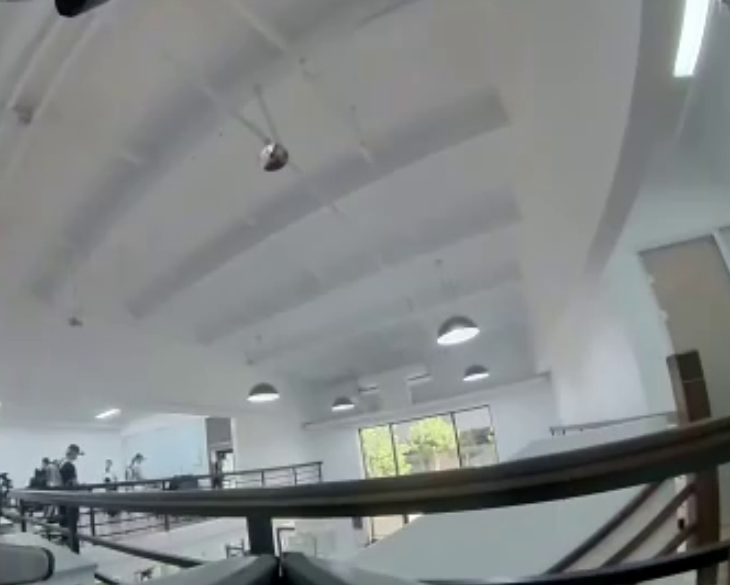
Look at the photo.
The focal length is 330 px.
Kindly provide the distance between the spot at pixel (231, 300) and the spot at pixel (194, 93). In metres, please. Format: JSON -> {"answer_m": 3.31}
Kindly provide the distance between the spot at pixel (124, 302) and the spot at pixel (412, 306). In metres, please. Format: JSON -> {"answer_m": 4.72}
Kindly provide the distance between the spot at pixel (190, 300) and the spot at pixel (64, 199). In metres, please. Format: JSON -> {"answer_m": 2.52}
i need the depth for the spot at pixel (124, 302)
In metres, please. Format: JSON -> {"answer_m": 4.37}
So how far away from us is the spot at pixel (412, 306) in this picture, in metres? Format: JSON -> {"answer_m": 5.82}
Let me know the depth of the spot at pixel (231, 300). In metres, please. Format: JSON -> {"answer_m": 5.05}
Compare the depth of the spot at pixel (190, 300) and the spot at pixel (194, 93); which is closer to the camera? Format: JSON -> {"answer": "spot at pixel (194, 93)"}
